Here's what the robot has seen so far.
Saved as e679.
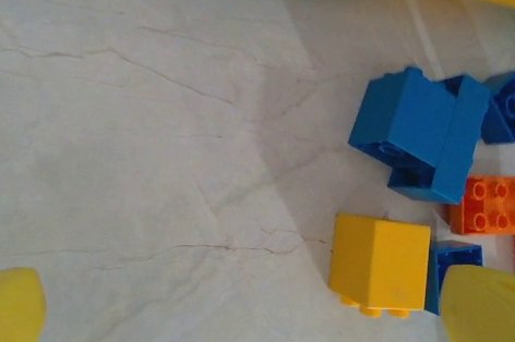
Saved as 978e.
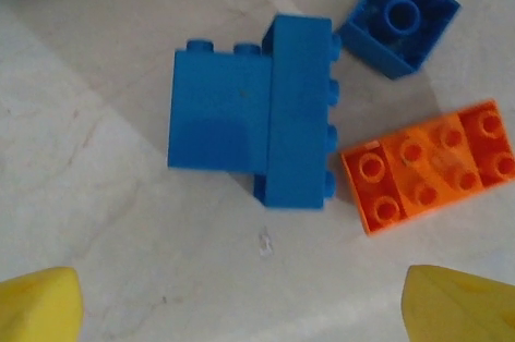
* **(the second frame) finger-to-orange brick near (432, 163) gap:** 3.8in.
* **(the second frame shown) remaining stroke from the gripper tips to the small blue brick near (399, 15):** 3.7in.
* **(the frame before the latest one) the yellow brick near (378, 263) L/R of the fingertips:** Right.
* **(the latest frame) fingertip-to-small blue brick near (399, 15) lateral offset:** 2.4in to the right.
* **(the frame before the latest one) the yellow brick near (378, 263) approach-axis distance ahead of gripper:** 2.9in.
